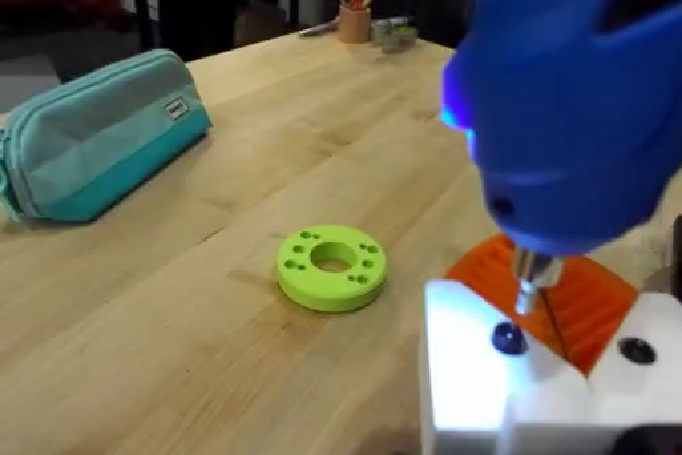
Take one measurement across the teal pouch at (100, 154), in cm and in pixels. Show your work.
Actual size: about 10.3 cm
Opposite edges: (65, 84), (122, 198)
Size in pixels = sqrt((122 - 65)^2 + (198 - 84)^2) = 127 px
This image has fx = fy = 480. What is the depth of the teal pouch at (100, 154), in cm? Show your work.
Distance from the camera = focal length * actual size / size in pixels = 480 * 10.3 / 127 = 38.9 cm
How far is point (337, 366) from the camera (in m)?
0.323
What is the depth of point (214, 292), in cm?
35.8
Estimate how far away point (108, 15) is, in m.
2.635
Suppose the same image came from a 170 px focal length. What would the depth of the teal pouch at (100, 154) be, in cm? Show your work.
Distance from the camera = focal length * actual size / size in pixels = 170 * 10.3 / 127 = 13.8 cm
